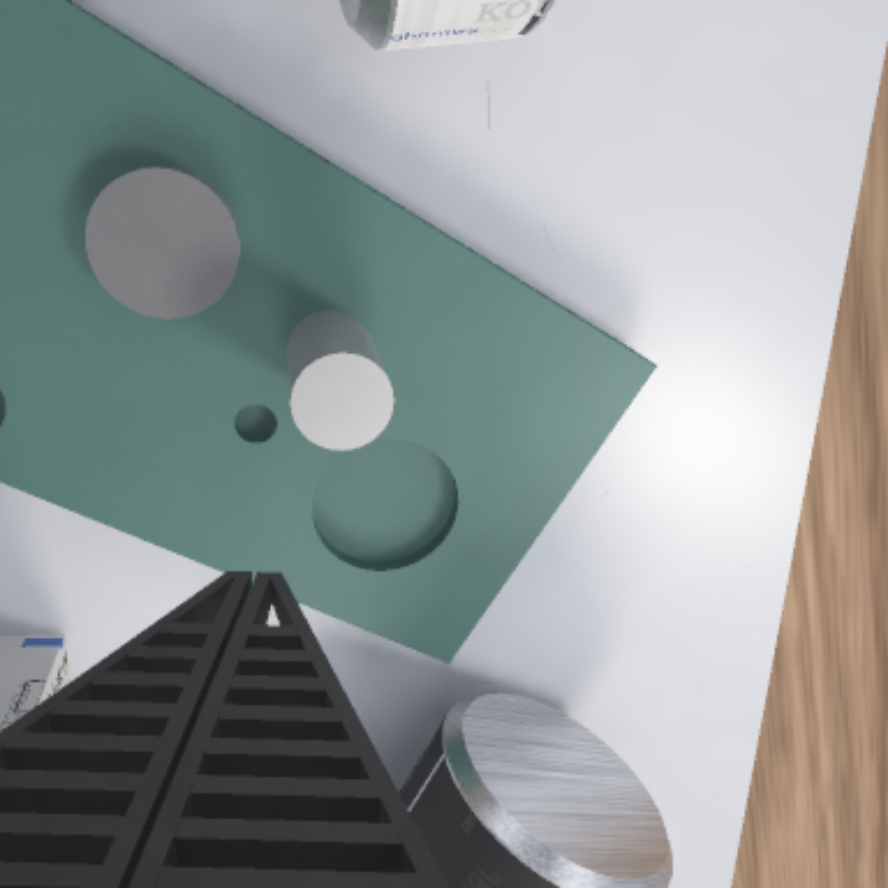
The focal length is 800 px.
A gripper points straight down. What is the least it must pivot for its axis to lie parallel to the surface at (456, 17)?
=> 21°.
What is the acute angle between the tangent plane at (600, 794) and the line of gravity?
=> 0°.
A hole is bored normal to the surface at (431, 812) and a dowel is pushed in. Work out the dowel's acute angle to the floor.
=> 11°.
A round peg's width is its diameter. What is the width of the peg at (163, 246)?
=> 32 mm.
